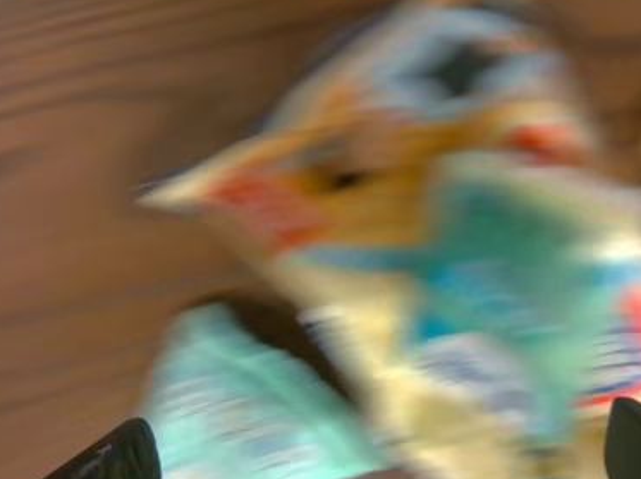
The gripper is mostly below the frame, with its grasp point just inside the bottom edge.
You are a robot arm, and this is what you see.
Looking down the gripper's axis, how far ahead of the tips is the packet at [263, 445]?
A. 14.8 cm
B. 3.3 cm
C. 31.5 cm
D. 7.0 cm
D.
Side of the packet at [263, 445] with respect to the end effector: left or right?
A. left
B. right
A.
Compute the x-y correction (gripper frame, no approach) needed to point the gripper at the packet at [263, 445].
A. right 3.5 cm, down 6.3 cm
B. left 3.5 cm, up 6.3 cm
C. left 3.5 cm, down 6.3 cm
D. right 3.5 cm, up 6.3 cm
C.
